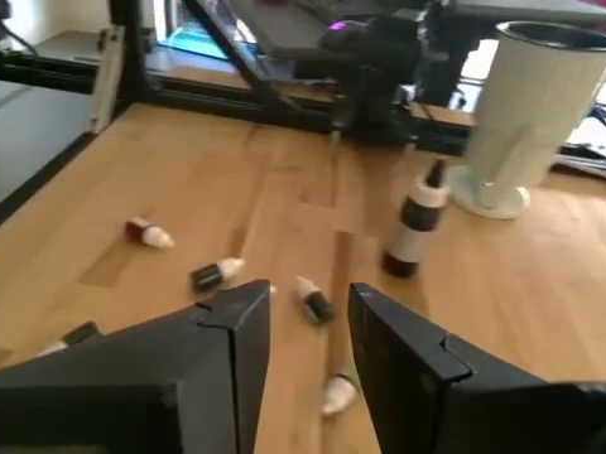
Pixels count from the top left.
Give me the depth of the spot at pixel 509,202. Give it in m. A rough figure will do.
Approx. 0.51 m
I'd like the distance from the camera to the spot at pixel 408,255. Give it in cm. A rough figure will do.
Approx. 38 cm
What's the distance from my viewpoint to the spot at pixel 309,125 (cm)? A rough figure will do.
Approx. 61 cm
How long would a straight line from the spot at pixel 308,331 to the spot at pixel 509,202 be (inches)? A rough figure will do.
Approx. 13 in
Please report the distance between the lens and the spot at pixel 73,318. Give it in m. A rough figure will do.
Approx. 0.30 m
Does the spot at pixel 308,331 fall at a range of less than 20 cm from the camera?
No
